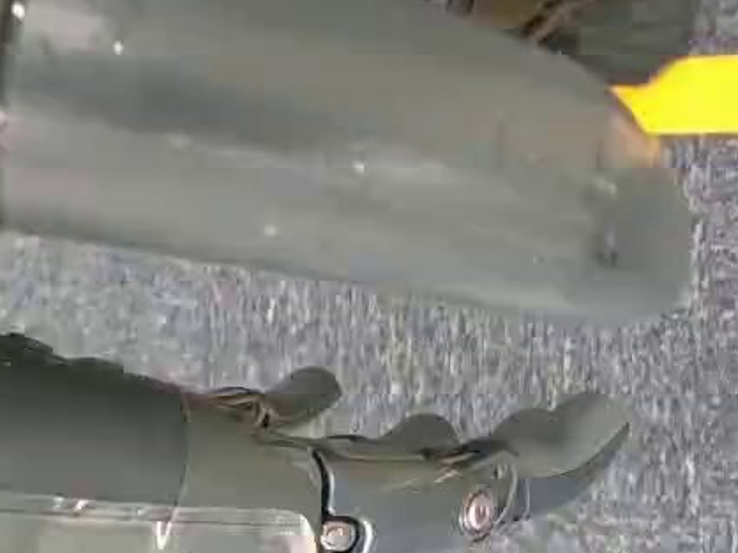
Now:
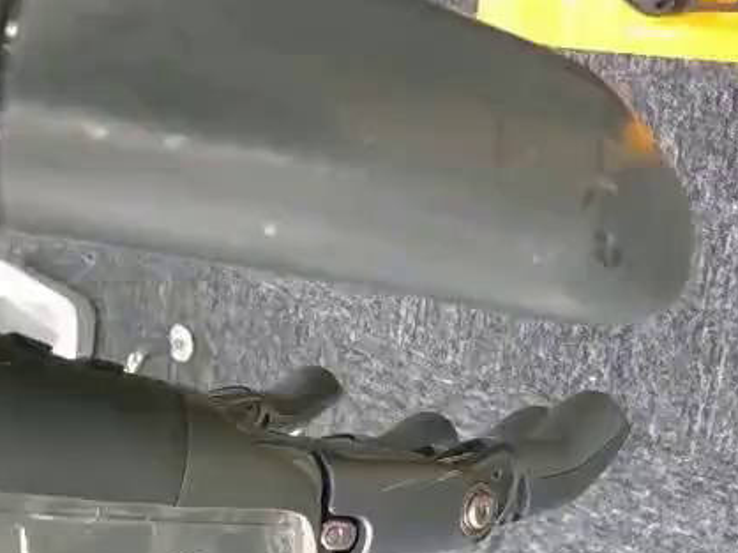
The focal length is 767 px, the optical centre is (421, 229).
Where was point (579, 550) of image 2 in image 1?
out of view
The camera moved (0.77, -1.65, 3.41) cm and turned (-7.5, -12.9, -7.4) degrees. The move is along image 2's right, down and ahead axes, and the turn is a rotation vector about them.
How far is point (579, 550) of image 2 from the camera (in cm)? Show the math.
Same point in image 1: out of view, so can't triangulate
Estimated depth: about 69.1 cm
